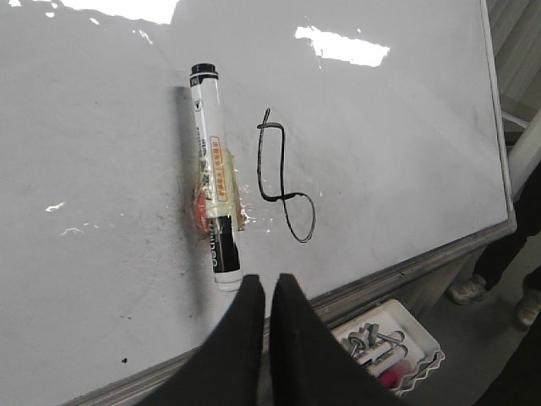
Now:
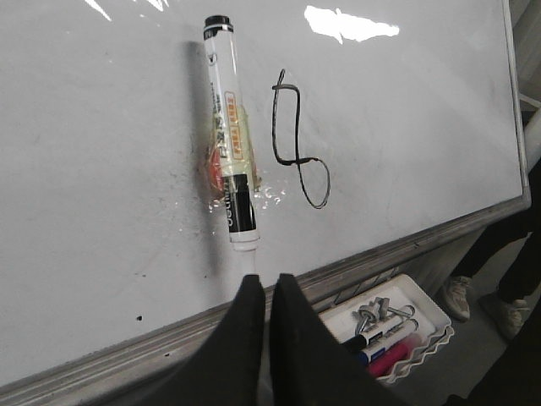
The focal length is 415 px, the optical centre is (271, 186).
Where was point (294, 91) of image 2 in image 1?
[279, 129]
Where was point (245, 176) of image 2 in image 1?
[229, 217]
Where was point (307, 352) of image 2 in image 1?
on the gripper
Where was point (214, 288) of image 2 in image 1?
[199, 328]
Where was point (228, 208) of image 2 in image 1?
[213, 249]
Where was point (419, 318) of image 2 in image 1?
[409, 343]
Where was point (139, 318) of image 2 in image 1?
[125, 360]
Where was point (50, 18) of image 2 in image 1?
[41, 71]
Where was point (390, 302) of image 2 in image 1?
[379, 328]
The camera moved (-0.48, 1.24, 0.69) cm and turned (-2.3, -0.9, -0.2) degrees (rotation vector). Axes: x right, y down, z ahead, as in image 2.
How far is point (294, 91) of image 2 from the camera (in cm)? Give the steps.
Same point in image 1: (279, 129)
Lens distortion: small
Without the rotation = (279, 129) rotated by (2.3, 0.9, 0.2) degrees = (286, 112)
Parallax in y = 112 - 91 = 21 px
Pixels from centre = 112 - 186 = -74 px
Depth = (focal length * move down - pixels from centre * move ahead) / parallax = (415 * 1.24 - (-74) * 0.69) / 21 = (514.6 - (-51.06)) / 21 = 565.66 / 21 = 26.9 cm
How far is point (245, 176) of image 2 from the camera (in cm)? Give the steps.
Same point in image 1: (229, 217)
Lens distortion: small
Without the rotation = (229, 217) rotated by (2.3, 0.9, 0.2) degrees = (236, 200)
Parallax in y = 200 - 176 = 24 px
Pixels from centre = 200 - 186 = 14 px
Depth = (focal length * move down - pixels from centre * move ahead) / parallax = (415 * 1.24 - 14 * 0.69) / 24 = (514.6 - 9.66) / 24 = 504.94 / 24 = 21.0 cm
